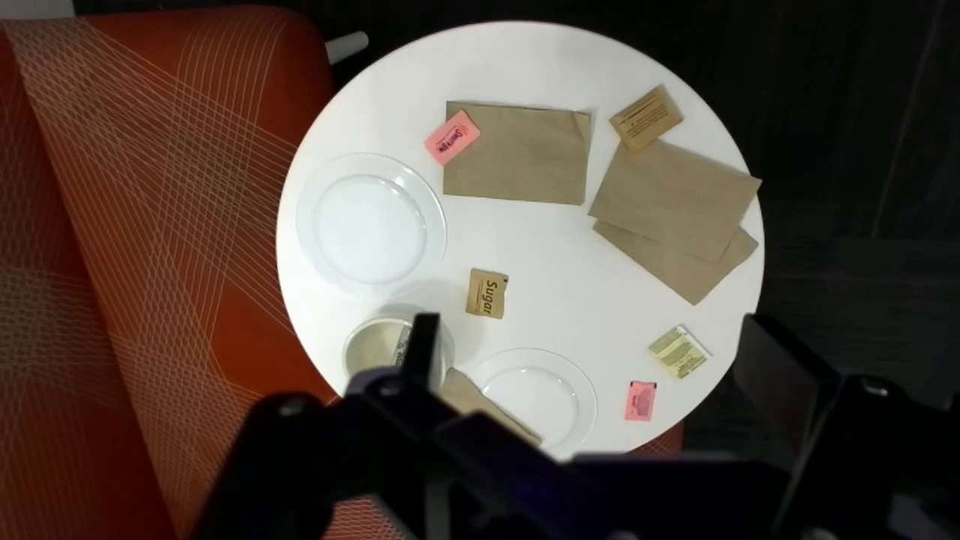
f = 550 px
(1) In the frame, which way do you look from the brown packet near (646,119) to find the yellow-green packet near (679,352): down or up?
Solution: down
(2) Is the brown packet near (646,119) too wide for the jaws at an opening of 2 centimeters?
Solution: yes
(3) Is the yellow-green packet near (679,352) too wide to fit between the fingers when they open to 12 centimeters?
Solution: no
